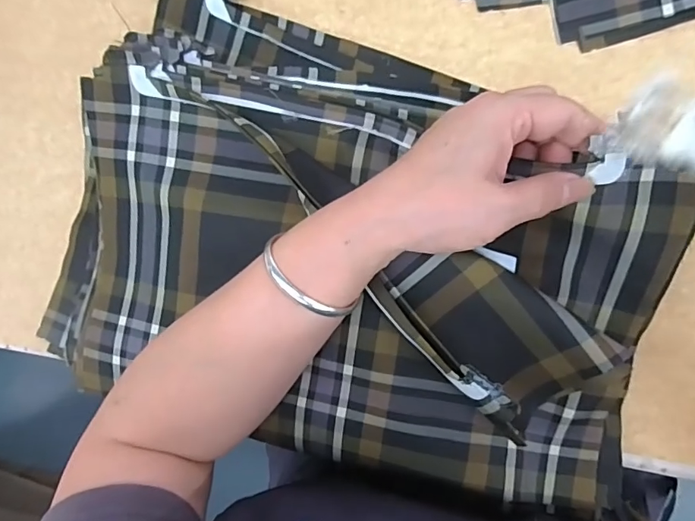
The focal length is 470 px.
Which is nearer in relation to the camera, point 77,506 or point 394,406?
point 77,506

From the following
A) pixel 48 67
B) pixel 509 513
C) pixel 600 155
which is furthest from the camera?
pixel 48 67

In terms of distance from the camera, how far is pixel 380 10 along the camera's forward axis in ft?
1.104

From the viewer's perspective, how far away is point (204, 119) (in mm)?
308

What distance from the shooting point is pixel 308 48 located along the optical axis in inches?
13.30

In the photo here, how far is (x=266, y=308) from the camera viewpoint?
238 mm

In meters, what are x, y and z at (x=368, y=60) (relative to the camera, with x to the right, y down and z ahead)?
(0.013, -0.133, 0.332)

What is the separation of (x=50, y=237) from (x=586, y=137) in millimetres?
366

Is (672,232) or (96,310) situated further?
(96,310)

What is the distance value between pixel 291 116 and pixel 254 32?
0.268ft

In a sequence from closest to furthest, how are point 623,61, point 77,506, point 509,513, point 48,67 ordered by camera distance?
point 77,506 → point 509,513 → point 623,61 → point 48,67

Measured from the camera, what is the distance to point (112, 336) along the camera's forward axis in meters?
0.325

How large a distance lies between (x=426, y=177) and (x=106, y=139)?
224 millimetres

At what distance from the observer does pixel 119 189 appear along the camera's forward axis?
323mm

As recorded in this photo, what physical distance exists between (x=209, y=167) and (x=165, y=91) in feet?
0.175

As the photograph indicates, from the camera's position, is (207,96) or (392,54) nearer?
(207,96)

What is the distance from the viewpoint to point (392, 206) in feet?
0.739

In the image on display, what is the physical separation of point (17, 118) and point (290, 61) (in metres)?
0.214

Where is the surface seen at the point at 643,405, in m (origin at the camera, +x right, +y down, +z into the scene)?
(0.199, 0.099, 0.313)

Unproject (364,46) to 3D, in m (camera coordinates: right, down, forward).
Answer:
(0.011, -0.143, 0.335)

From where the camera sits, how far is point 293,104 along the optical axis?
30.2 cm

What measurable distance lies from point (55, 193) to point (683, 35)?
445 millimetres

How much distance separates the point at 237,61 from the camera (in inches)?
13.49
